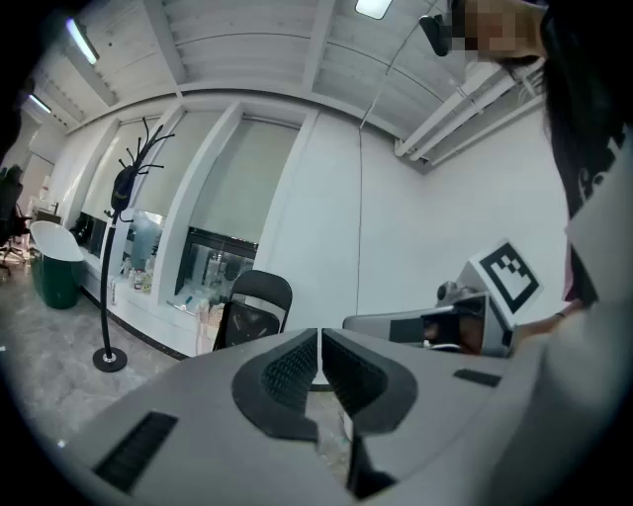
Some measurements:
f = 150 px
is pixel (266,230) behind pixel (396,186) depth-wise No
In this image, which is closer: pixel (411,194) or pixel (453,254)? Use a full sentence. Of pixel (411,194) and pixel (453,254), nearest the camera position is pixel (453,254).
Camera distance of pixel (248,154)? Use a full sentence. The z-distance from the camera to pixel (248,154) is 1.26 metres.
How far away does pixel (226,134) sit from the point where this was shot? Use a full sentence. Pixel (226,134) sits 1.16 metres from the camera.
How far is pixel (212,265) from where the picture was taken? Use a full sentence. Pixel (212,265) sits 1.28 metres from the camera.
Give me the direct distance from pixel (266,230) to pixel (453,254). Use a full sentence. The straight-line distance between pixel (266,230) and pixel (453,254) is 1.66 metres.
